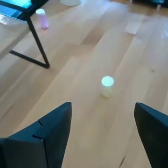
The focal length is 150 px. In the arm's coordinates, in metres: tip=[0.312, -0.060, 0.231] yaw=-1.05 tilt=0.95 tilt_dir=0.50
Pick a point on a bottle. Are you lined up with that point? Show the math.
Bottle: at (107, 86)
Where the gripper would land if lowered straight down: (92, 160)
Offset right in the picture ≈ 0.033 m
Offset up in the picture ≈ 0.140 m
Picture right, in the arm's axes = (cos(yaw), sin(yaw)) = (cos(-1.05), sin(-1.05)) = (0.498, -0.867)
Picture up, in the arm's axes = (-sin(yaw), cos(yaw)) = (0.867, 0.498)
Move = offset right × picture right + offset up × picture up = 0.033 × (0.498, -0.867) + 0.140 × (0.867, 0.498) = (0.138, 0.041) m
Goal = tip + move = (0.312, -0.060) + (0.138, 0.041) = (0.450, -0.019) m
Distance to move = √(0.138² + 0.041²) = 0.144 m
Lined up (within 0.02 m)? 0.144 ≥ 0.02, so no
